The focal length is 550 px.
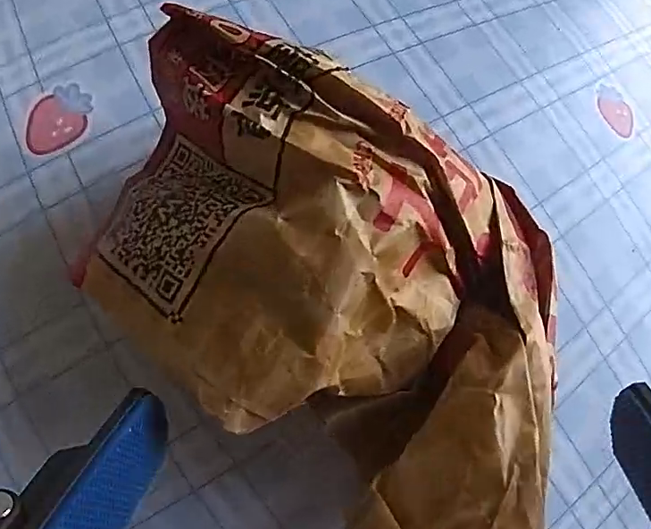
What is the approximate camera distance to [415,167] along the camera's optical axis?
0.130 m

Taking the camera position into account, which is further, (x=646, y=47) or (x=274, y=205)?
(x=646, y=47)

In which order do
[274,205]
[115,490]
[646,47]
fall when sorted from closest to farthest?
[115,490] < [274,205] < [646,47]

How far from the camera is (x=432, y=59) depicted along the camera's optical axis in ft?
0.734

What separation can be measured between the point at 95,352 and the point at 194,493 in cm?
5.3

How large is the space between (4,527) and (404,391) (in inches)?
3.90

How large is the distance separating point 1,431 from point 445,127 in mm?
198

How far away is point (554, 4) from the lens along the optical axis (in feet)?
0.844

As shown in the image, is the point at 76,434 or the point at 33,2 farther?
the point at 33,2

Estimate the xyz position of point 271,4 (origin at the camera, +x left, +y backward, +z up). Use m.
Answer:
(0.025, -0.214, 0.109)

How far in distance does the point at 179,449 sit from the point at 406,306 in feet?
0.284

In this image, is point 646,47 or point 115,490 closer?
point 115,490

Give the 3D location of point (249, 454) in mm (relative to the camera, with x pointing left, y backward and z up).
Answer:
(24, -163, -59)

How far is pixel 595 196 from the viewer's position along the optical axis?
222 mm

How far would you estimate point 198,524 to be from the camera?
6.01 inches

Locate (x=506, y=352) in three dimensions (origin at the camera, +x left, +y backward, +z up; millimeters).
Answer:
(-44, -129, -22)

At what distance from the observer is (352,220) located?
11.2 centimetres

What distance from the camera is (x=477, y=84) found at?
225 millimetres

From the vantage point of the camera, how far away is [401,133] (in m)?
0.128

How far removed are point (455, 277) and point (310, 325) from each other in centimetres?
4.5

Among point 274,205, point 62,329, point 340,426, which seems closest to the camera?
point 274,205

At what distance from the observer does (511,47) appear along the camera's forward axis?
23.7cm

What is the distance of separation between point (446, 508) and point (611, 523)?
0.117m
